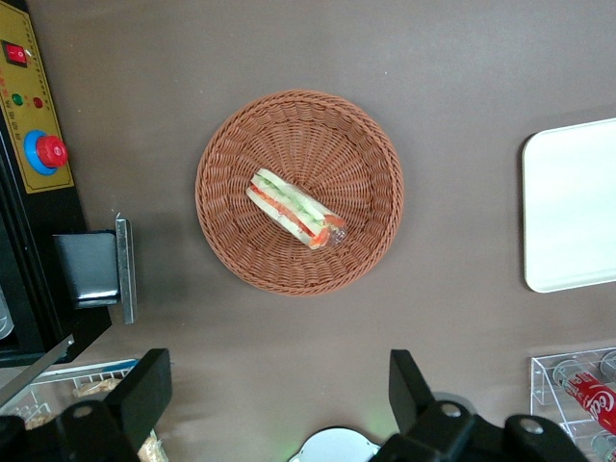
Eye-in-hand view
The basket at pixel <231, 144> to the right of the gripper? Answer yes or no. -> No
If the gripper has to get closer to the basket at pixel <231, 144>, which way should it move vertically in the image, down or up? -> Up
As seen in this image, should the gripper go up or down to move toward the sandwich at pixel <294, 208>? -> Up
